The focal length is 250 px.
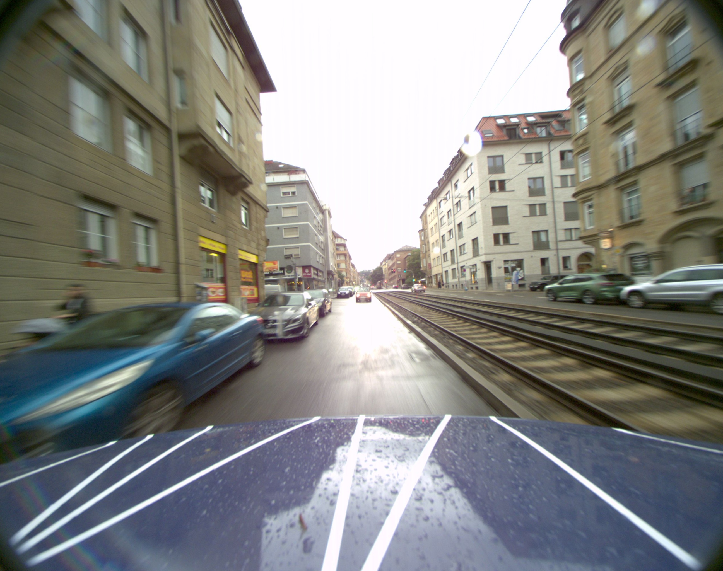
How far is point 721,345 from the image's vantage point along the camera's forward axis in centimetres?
528

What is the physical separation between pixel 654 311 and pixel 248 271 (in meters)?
20.8

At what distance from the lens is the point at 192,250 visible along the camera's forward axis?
33.4ft

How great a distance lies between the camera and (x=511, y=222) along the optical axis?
33.2 m

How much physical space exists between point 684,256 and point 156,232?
951 inches

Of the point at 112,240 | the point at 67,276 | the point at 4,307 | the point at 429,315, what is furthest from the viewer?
the point at 429,315

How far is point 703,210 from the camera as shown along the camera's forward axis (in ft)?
38.9

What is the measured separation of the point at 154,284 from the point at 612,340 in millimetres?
13448

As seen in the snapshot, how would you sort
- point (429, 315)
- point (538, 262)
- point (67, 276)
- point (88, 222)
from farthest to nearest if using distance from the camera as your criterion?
point (538, 262) → point (429, 315) → point (88, 222) → point (67, 276)

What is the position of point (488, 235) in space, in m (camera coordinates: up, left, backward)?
(6.89, -16.46, -33.27)

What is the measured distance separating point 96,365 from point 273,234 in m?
33.5

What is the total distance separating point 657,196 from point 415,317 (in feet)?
49.0

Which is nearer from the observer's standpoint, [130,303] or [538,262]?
[130,303]

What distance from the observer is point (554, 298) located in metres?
15.6

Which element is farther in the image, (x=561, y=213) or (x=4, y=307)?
(x=561, y=213)

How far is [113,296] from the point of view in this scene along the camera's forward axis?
6910 millimetres

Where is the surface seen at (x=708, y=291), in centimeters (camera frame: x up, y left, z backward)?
(-11, -1159, -851)

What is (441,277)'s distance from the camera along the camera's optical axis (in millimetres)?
54587

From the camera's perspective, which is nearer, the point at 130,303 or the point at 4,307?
the point at 4,307

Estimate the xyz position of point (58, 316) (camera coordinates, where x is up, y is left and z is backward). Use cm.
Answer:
(-51, 550, -458)

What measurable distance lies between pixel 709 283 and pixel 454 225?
120 feet

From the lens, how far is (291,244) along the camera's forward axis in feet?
111

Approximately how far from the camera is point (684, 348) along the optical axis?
17.9ft
